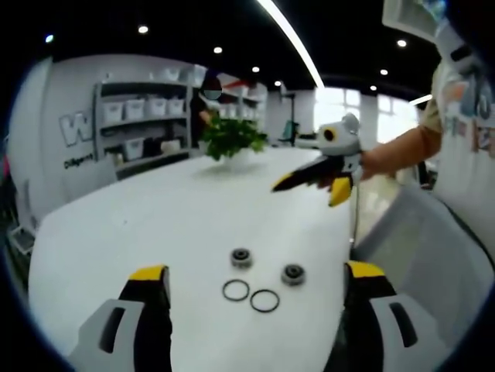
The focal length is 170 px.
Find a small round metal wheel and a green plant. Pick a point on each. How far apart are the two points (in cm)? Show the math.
Small round metal wheel: at (292, 273), depth ≈ 24.3 cm
Green plant: at (229, 136), depth ≈ 78.3 cm
Gap in the image plane ≈ 44.7 cm
Depth gap = 78.3 - 24.3 = 54.0 cm
Straight-line distance = sqrt(gap in the image plane^2 + depth gap^2) = sqrt(44.7^2 + 54.0^2) = 70.1 cm
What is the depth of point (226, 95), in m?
2.953
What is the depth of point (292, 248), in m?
0.329
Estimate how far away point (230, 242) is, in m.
0.351
